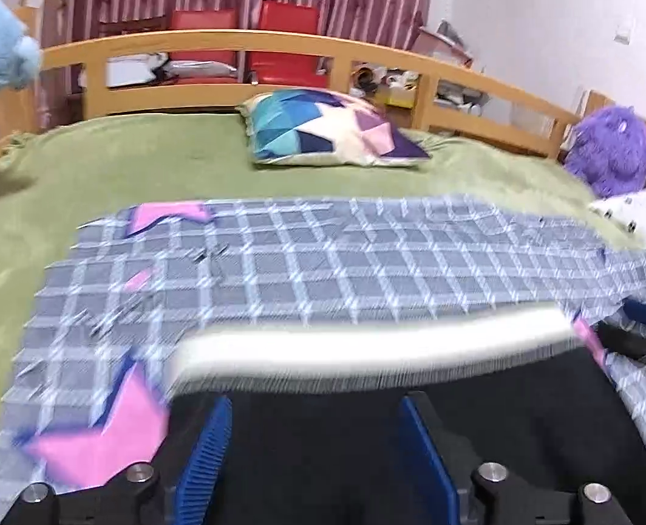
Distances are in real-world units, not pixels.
**how far between the point at 385,293 and the point at 509,198
A rough figure will do.**
57 cm

**For this image, is the point at 263,32 less than 60 cm away from the camera? Answer yes or no.**
No

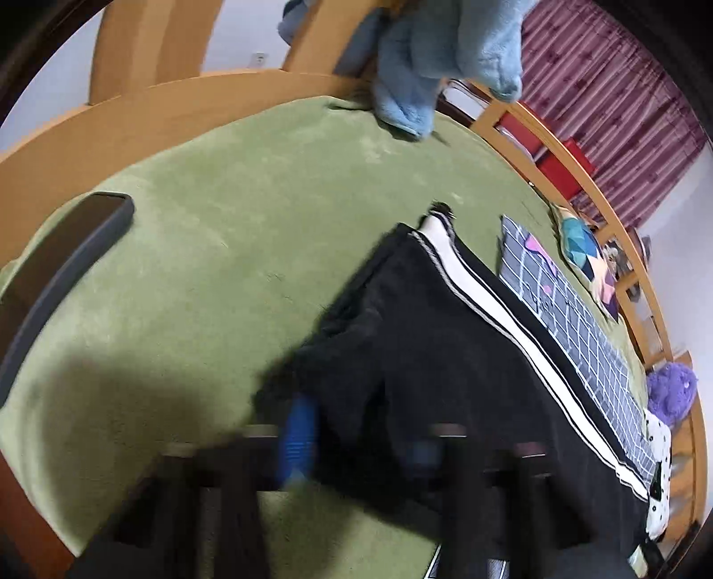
**how far between the point at 270,303 and the point at 533,394
A rough figure will do.**
23 cm

**For this image, is the point at 172,294 less than 20 cm away from the camera? Answer yes or no.**
Yes

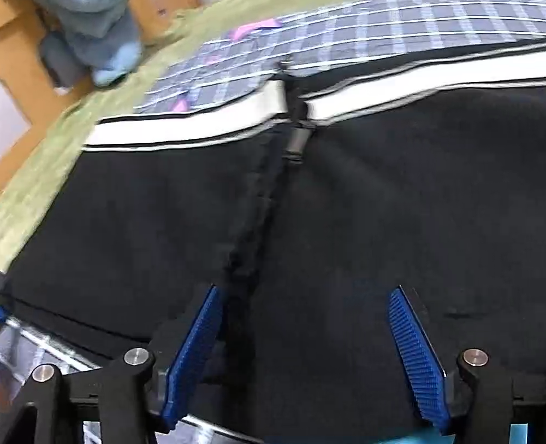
**how far between the point at 324,179 and the point at 296,307
A rough figure will do.**
9 cm

**For this image, is the point at 324,179 less than 40 cm away from the camera? Answer yes or no.**
Yes

